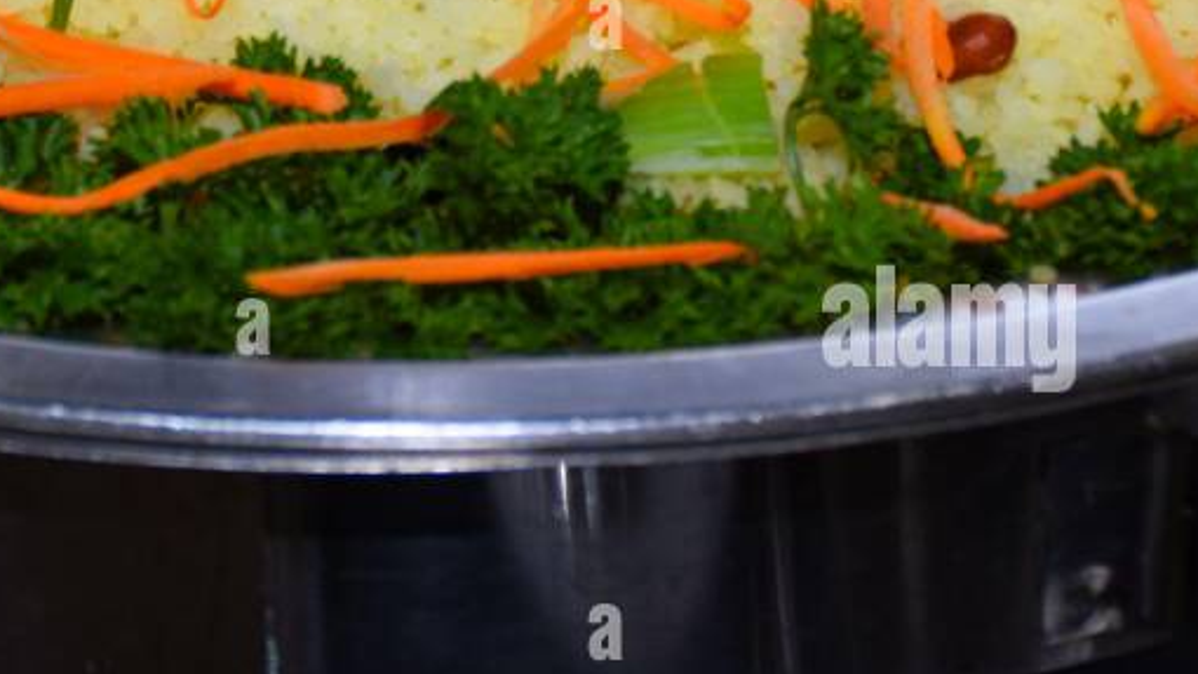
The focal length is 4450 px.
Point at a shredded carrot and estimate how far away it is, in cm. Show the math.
Position in the image: (487, 268)
Edges: (247, 280), (748, 250)
Apparent size = sqrt((748 - 247)^2 + (280 - 250)^2) = 502 px
Physical size: about 6.2 cm
Distance = focal length * physical size / apparent size = 4450 * 6.2 / 502 = 55.0 cm
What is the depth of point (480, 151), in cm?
56.2
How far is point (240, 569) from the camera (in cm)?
53.0
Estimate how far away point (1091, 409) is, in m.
0.529
